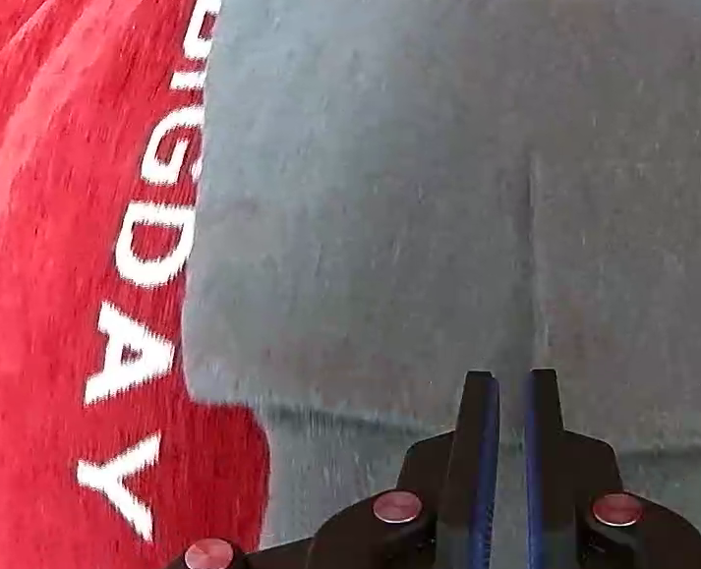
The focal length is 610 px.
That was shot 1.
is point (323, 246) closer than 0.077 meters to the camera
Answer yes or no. no
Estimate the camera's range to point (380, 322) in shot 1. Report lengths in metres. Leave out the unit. 0.167
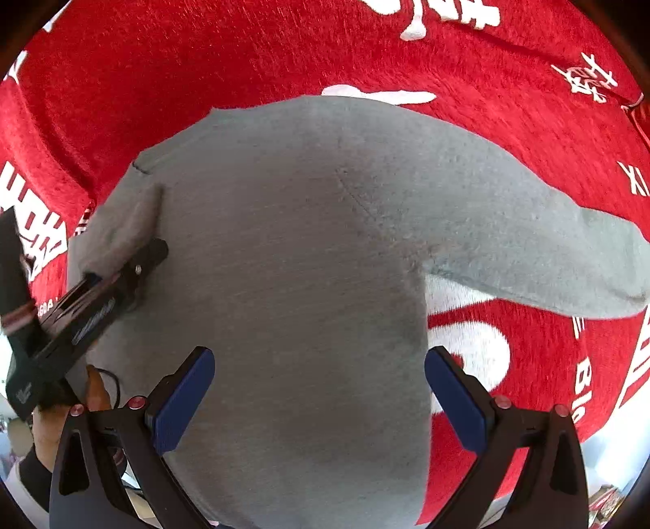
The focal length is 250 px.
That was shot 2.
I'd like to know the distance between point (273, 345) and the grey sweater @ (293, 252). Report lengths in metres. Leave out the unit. 0.064
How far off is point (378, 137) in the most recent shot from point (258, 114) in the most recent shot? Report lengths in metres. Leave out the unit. 0.126
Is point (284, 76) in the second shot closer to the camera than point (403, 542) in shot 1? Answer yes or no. no
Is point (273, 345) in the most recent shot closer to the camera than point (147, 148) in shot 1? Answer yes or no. yes
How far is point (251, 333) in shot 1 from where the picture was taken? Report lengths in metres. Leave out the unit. 0.171
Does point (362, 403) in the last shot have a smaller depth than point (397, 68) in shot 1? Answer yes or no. yes
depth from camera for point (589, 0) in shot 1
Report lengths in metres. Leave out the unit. 0.174
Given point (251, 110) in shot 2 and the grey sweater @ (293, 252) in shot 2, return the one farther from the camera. point (251, 110) in shot 2
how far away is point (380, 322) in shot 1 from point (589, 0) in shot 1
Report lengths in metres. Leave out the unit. 0.125
